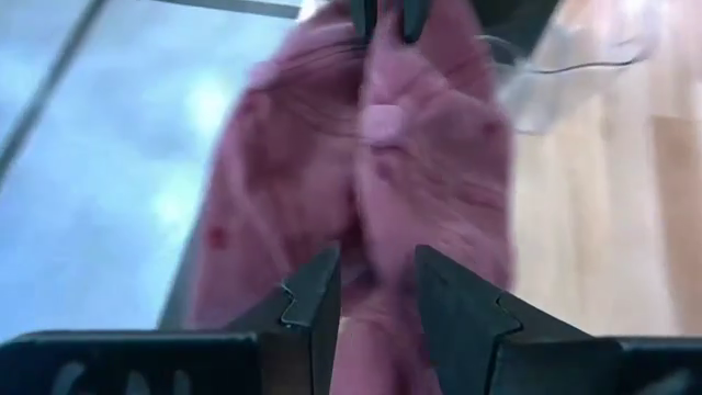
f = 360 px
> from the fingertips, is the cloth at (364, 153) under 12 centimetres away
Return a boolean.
True
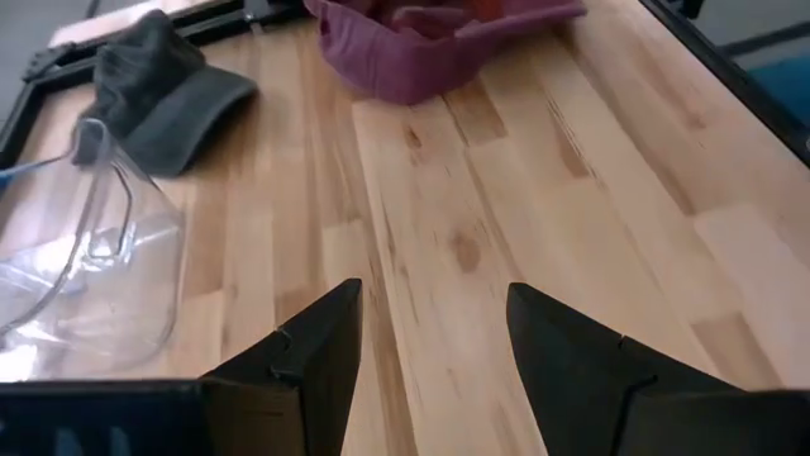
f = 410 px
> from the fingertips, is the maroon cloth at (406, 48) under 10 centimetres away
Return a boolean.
False
